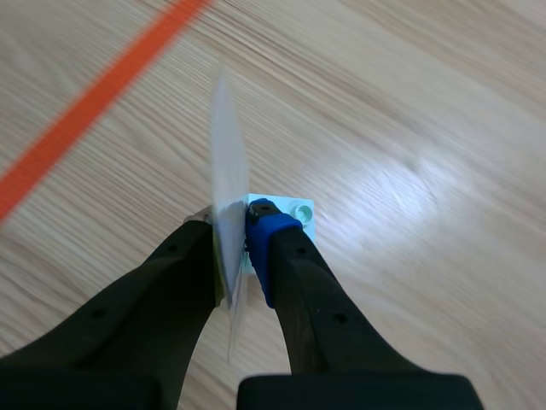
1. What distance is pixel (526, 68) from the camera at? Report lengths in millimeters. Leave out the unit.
244
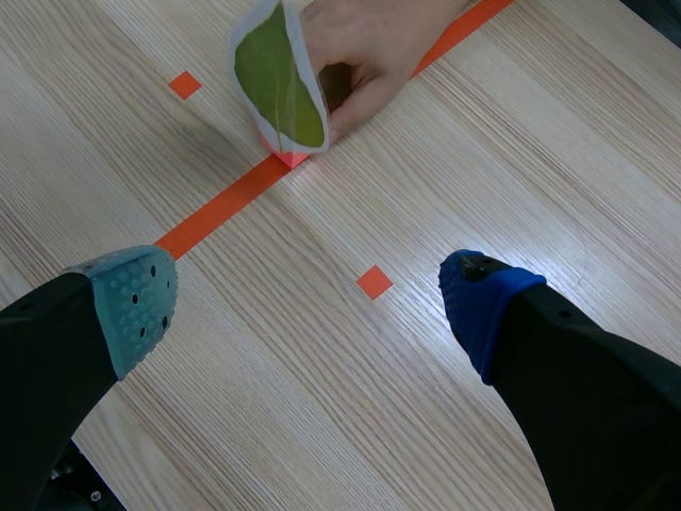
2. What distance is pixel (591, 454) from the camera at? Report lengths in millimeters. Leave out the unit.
73
